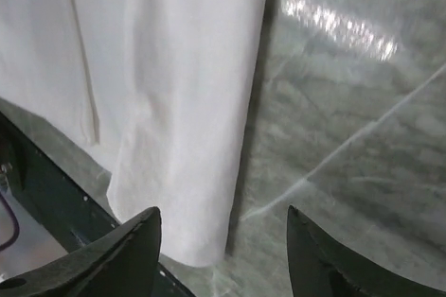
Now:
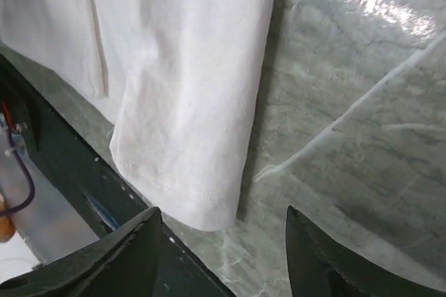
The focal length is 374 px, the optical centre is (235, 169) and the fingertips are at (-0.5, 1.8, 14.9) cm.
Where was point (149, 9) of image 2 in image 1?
[142, 75]
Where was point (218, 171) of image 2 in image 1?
[208, 214]
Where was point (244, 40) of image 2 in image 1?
[230, 107]
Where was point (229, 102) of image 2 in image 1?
[217, 156]
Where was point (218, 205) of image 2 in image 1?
[208, 244]
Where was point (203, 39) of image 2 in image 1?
[192, 104]
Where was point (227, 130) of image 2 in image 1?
[216, 179]
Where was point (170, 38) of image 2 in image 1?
[163, 100]
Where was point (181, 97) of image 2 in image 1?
[173, 151]
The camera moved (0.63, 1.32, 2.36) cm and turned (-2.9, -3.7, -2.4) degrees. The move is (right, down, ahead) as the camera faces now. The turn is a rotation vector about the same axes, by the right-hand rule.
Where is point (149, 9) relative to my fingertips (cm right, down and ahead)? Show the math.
In image 1: (142, 75)
Lens distortion: small
Without the rotation = (142, 75) rotated by (2.9, 3.7, 2.4) degrees = (171, 53)
Disparity in y = 53 - 9 = 44 px
Pixels from centre = 53 - 169 = -116 px
Depth = (focal length · move down - pixels from centre · move ahead) / disparity = (374 · 1.32 - (-116) · 2.36) / 44 = (493.68 - (-273.76)) / 44 = 767.44 / 44 = 17.4 cm
Right of the camera = (x - centre x) · depth / focal length = (149 - 235) · 17.4 / 374 = -4.0 cm
Down from the camera = (y - centre y) · depth / focal length = (9 - 169) · 17.4 / 374 = -7.4 cm
From the fingertips = (right, down, depth) - fingertips = (-4.0, -7.4, 17.4) - (-0.5, 1.8, 14.9) = (-3.5, -9.2, 2.5) cm
Between the fingers? no
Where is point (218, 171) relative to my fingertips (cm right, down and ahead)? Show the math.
In image 1: (208, 214)
Lens distortion: small
Without the rotation = (208, 214) rotated by (2.9, 3.7, 2.4) degrees = (231, 194)
Disparity in y = 194 - 171 = 23 px
Pixels from centre = 194 - 169 = 25 px
Depth = (focal length · move down - pixels from centre · move ahead) / disparity = (374 · 1.32 - 25 · 2.36) / 23 = (493.68 - 59) / 23 = 434.68 / 23 = 18.9 cm
Right of the camera = (x - centre x) · depth / focal length = (218 - 235) · 18.9 / 374 = -0.9 cm
Down from the camera = (y - centre y) · depth / focal length = (171 - 169) · 18.9 / 374 = 0.1 cm
From the fingertips = (right, down, depth) - fingertips = (-0.9, 0.1, 18.9) - (-0.5, 1.8, 14.9) = (-0.4, -1.7, 4.0) cm
Between the fingers? no
